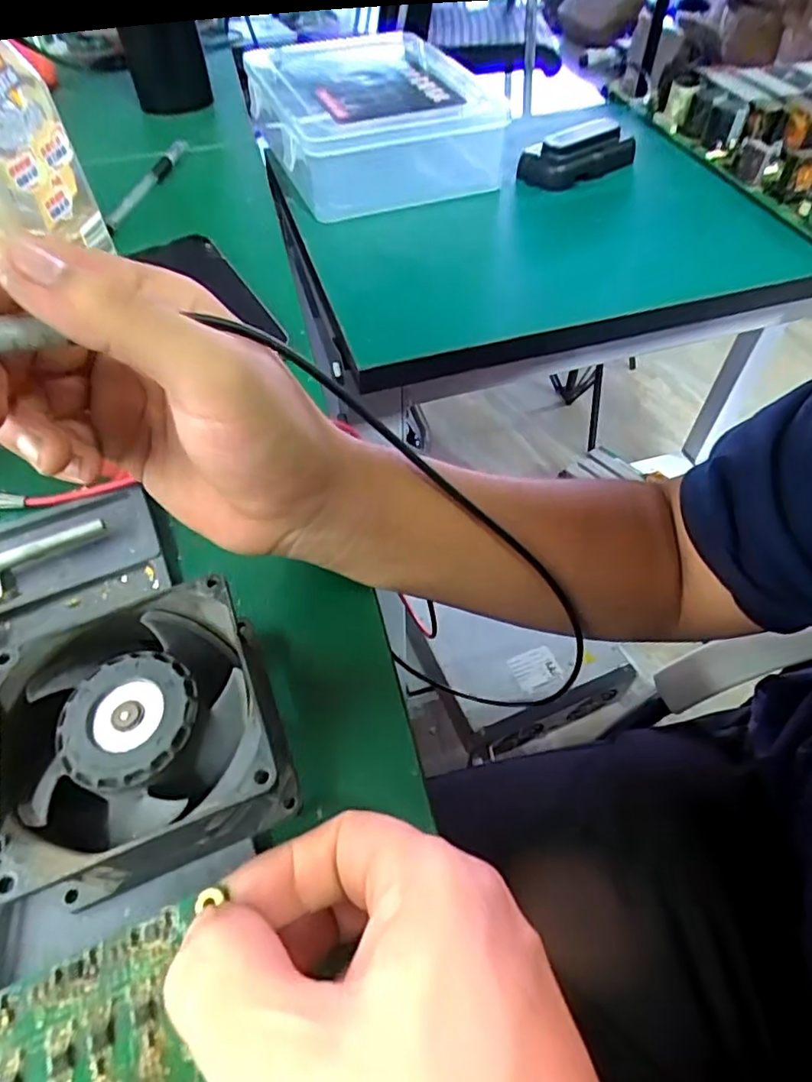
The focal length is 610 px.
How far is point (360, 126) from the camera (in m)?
0.500
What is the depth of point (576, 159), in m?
0.496
